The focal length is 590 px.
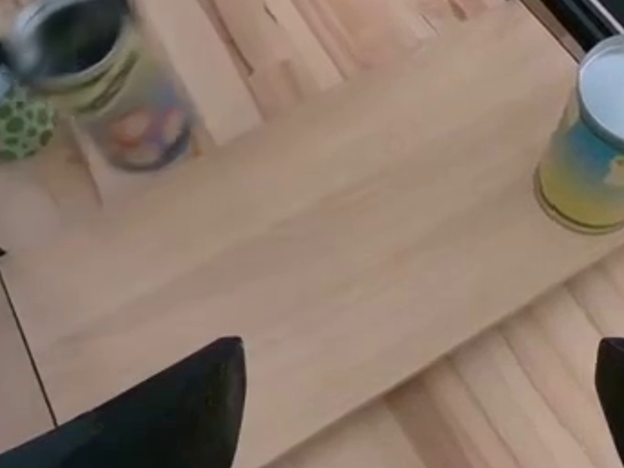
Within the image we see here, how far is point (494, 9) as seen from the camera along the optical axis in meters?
0.429

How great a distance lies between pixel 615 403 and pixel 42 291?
1.170ft

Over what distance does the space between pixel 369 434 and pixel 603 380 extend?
0.278 m

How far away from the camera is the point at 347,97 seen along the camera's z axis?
41.2 cm

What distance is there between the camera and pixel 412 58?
419 mm

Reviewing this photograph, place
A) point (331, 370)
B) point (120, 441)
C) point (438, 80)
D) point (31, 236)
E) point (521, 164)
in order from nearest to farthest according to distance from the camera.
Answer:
point (120, 441) → point (331, 370) → point (521, 164) → point (438, 80) → point (31, 236)

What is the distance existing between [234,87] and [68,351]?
237mm

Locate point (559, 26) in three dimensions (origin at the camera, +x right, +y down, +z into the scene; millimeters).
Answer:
(203, -170, 469)

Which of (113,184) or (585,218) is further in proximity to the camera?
(113,184)

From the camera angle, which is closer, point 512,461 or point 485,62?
point 512,461

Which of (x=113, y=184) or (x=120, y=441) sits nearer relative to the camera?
(x=120, y=441)

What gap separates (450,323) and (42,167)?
33.3 cm

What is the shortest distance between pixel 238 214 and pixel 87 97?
108 mm

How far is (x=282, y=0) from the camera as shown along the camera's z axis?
0.516 m

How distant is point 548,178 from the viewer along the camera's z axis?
1.134 feet

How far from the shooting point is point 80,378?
35.3 cm

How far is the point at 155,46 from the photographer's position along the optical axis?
51.2 cm

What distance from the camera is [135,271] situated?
1.235 ft

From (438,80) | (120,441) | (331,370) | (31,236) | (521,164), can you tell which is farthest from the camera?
(31,236)

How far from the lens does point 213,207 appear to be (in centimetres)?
38.8

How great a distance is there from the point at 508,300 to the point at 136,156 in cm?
25.0

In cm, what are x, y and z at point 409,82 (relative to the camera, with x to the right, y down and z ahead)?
(6.9, -10.5, 41.1)

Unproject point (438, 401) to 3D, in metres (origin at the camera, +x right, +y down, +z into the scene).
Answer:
(0.080, 0.106, 0.361)
